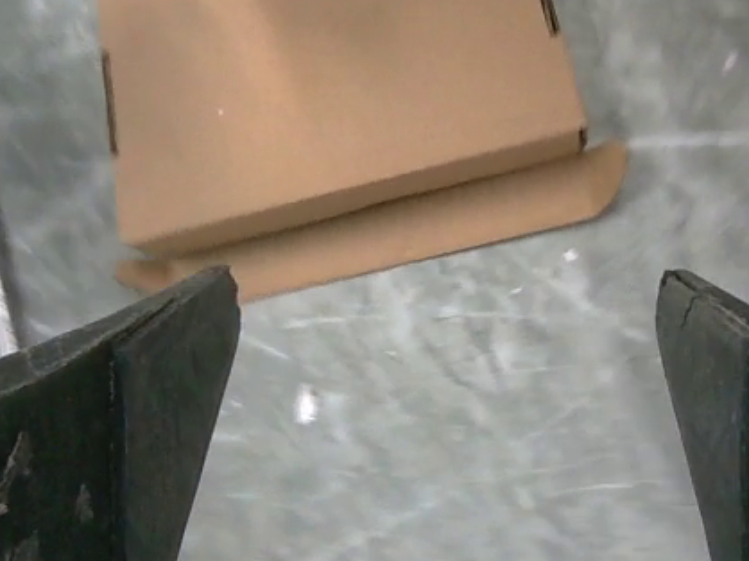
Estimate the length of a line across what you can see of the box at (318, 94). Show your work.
True size ≈ 19.7 cm
Endpoints: (113, 150), (560, 30)
Size in pixels = sqrt((560 - 113)^2 + (150 - 30)^2) = 463 px
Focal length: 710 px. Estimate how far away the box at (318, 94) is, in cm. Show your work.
Depth = focal length * true size / size in pixels = 710 * 19.7 / 463 = 30.2 cm
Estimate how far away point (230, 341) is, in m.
0.14
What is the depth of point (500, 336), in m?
0.30
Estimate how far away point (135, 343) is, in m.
0.11
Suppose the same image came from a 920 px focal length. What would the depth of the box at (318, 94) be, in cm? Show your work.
Depth = focal length * true size / size in pixels = 920 * 19.7 / 463 = 39.1 cm
